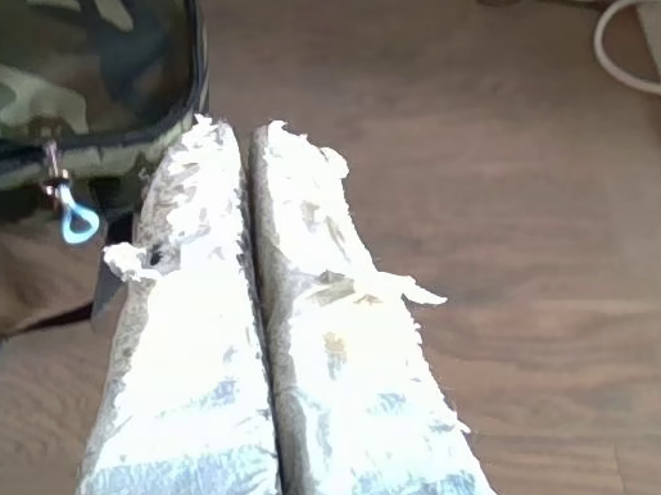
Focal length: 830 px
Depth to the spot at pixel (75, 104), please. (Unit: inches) 26.1
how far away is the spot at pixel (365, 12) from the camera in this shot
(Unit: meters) 0.937
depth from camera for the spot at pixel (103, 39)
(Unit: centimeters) 69.1
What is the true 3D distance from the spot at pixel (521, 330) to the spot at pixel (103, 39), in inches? 17.7
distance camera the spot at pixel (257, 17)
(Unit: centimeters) 92.5
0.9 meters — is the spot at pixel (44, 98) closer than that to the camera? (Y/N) Y
